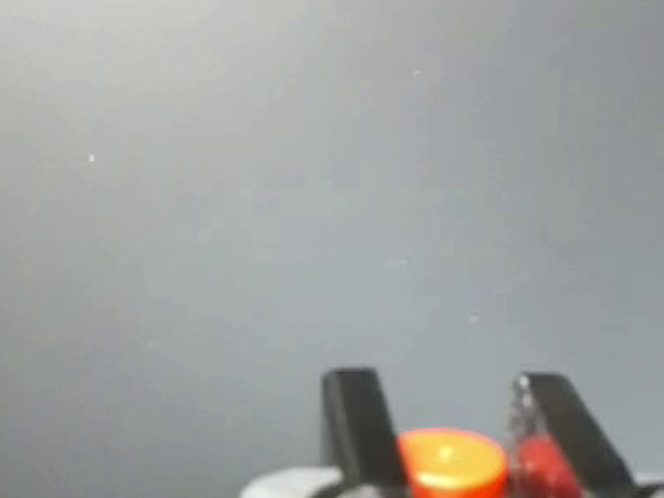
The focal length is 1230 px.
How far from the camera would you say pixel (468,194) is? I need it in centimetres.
40.5 centimetres, roughly.
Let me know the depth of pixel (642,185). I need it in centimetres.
I'd estimate 40.5 centimetres.
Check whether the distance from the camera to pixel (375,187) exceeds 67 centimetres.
nope
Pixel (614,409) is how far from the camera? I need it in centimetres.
Approximately 39.4 centimetres.
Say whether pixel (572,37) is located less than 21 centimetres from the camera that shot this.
nope
